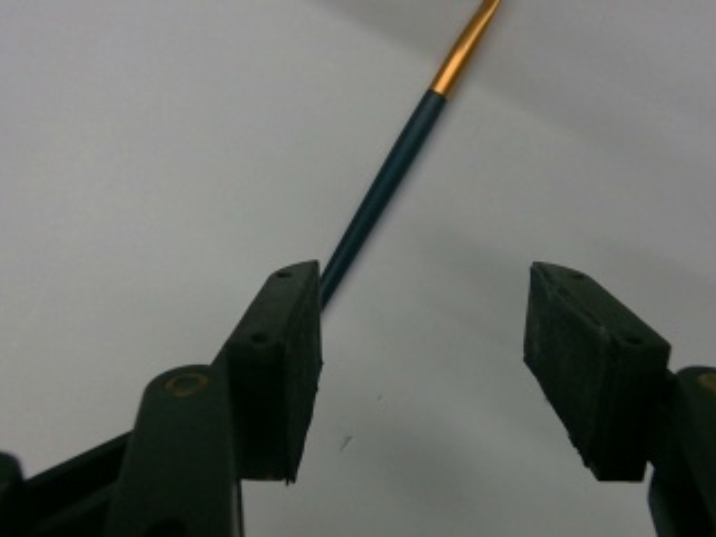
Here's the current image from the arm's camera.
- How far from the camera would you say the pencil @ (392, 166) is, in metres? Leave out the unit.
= 0.155
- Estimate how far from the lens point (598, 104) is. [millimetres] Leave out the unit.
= 147
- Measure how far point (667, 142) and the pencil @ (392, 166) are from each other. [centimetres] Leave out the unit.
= 8.5
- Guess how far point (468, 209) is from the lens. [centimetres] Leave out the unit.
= 15.3
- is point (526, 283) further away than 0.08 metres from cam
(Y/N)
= Y
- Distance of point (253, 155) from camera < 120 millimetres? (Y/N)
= N
